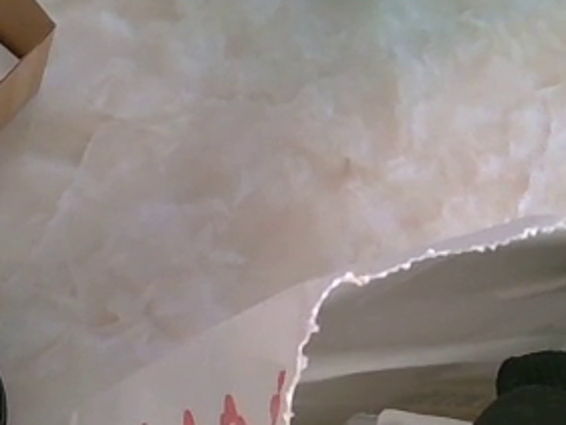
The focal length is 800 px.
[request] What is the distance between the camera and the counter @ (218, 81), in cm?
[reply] 41.3
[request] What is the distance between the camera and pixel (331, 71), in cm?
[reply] 44.4
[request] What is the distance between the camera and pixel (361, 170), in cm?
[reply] 43.2
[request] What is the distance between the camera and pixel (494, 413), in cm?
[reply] 12.7
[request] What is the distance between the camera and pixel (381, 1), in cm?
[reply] 47.4
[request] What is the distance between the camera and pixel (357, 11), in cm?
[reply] 46.4
